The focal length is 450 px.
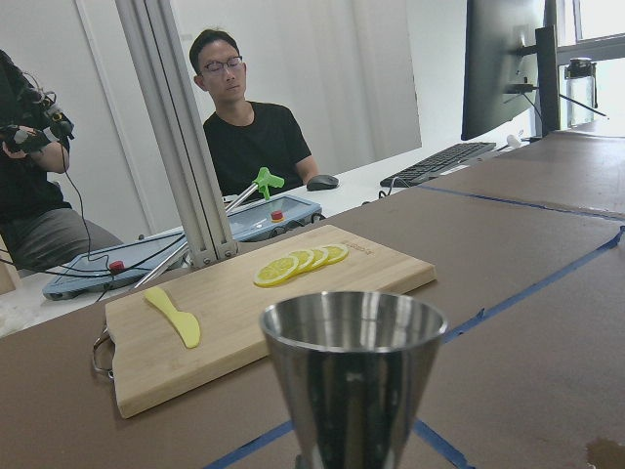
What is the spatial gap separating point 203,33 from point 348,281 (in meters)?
1.465

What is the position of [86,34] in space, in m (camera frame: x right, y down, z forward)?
(-1.093, -0.977, 2.182)

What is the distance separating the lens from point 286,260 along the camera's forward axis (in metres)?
0.556

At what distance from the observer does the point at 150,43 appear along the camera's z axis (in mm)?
571

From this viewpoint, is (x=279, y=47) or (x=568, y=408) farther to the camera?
(x=279, y=47)

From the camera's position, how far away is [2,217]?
136.9cm

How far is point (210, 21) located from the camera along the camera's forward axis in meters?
2.466

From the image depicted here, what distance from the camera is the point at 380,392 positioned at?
107 mm

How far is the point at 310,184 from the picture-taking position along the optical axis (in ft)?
4.682

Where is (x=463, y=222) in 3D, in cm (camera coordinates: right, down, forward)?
(21.1, -2.1, 63.7)

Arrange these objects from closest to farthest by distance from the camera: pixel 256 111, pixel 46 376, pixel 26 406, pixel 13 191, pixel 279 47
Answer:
pixel 26 406 → pixel 46 376 → pixel 13 191 → pixel 256 111 → pixel 279 47

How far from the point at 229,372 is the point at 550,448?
0.255 metres

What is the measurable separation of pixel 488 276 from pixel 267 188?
0.908 meters

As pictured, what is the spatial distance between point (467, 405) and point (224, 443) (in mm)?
173

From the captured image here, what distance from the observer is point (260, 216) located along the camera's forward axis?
115.0cm

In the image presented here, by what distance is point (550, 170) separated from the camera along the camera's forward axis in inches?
30.83

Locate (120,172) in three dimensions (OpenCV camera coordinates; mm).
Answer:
(-1005, -338, 2371)

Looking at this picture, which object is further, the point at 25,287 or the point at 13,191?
the point at 13,191

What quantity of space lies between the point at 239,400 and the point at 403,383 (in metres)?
0.288

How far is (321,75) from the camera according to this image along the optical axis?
9.369ft

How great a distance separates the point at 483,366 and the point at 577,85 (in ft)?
4.026

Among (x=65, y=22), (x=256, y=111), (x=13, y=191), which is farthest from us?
(x=65, y=22)

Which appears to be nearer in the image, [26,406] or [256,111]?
[26,406]
